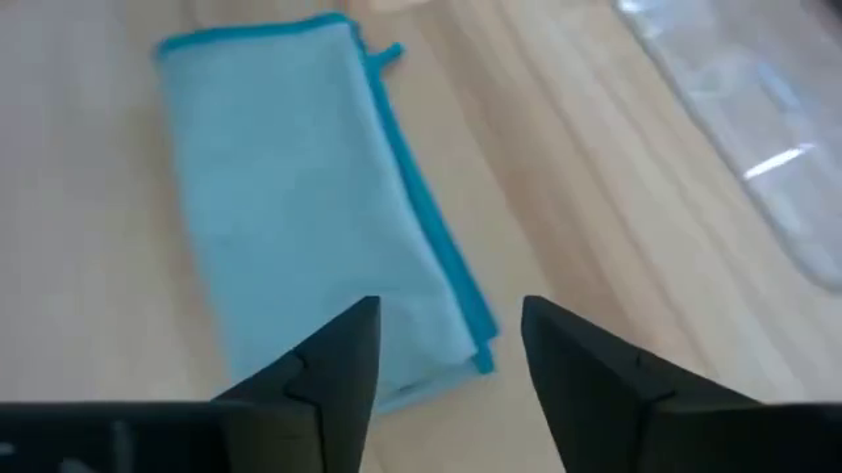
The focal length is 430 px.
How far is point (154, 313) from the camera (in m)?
0.17
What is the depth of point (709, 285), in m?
0.20
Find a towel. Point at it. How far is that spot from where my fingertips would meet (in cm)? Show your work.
Where the fingertips would meet: pixel (460, 312), depth ≈ 10.9 cm
Towel: pixel (303, 197), depth ≈ 19.8 cm
Ahead = object depth - fingertip depth = 19.8 - 10.9 = 8.9 cm
Right of the fingertips ≈ -6.4 cm
Down from the fingertips ≈ -3.8 cm
Distance = sqrt(ahead^2 + right^2 + down^2) = sqrt(8.9^2 + (-6.4)^2 + (-3.8)^2) = 11.6 cm
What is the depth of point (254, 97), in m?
0.21
